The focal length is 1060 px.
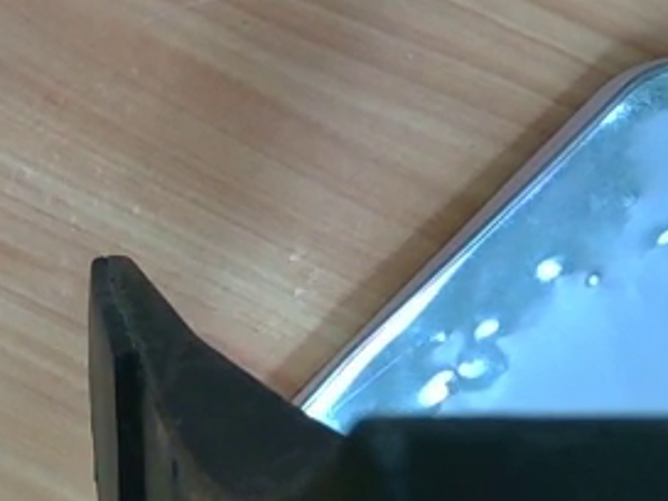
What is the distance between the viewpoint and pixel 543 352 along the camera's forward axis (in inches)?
9.60

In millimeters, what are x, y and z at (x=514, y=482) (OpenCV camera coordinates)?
(5, 7, 37)

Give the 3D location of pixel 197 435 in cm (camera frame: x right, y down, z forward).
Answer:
(-1.0, 1.4, 8.0)

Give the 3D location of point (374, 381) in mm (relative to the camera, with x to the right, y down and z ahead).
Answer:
(7, 28, 241)

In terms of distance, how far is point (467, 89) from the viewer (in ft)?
0.733

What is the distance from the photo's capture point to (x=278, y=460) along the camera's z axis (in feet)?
0.251

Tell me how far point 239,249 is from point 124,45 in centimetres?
5.1

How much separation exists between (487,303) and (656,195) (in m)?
0.039

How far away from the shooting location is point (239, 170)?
22.4 centimetres

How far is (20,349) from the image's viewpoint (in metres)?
0.233

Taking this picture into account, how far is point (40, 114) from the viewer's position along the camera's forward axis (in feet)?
0.698

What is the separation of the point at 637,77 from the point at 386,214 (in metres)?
0.054

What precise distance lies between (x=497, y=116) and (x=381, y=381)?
0.061m

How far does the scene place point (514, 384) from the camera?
0.247 metres

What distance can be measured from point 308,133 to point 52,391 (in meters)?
0.083

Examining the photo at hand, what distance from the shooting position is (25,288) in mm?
228

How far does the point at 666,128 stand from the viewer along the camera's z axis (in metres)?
0.228

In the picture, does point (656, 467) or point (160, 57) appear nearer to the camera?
point (656, 467)

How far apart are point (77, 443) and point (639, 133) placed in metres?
0.136
